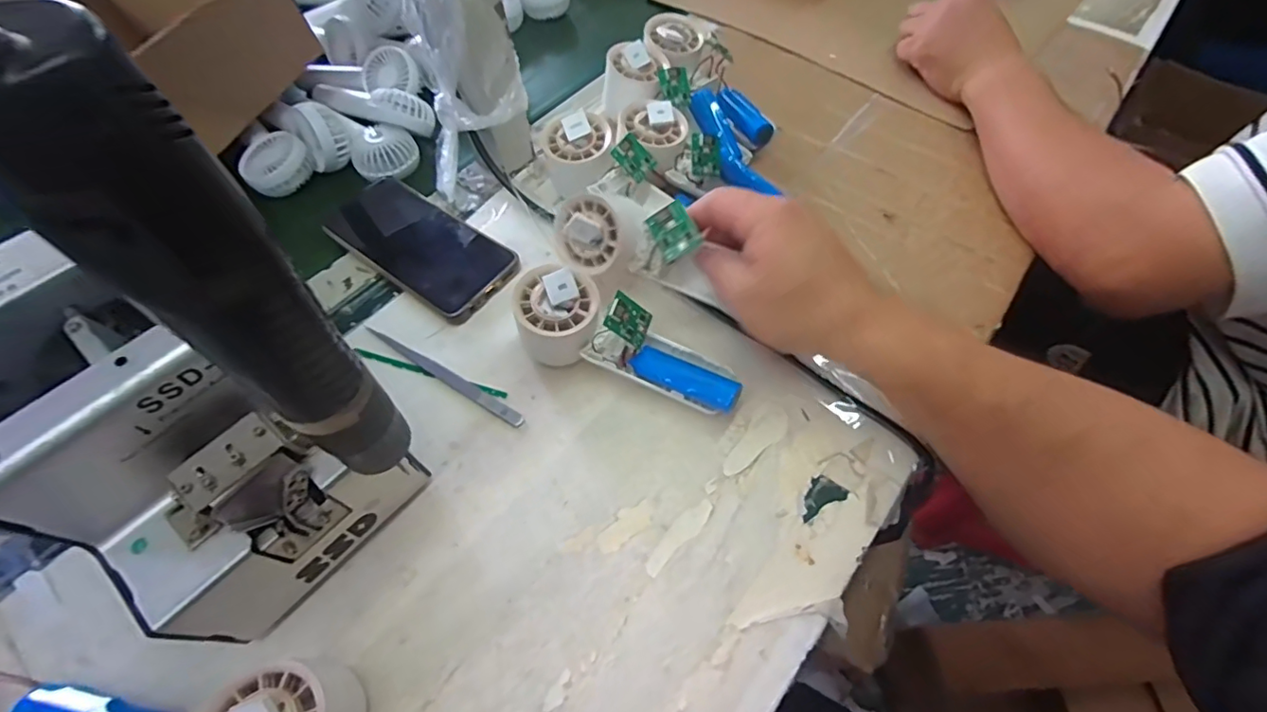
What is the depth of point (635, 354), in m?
0.339
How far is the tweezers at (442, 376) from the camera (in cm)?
38.9
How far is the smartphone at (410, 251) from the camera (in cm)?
43.8
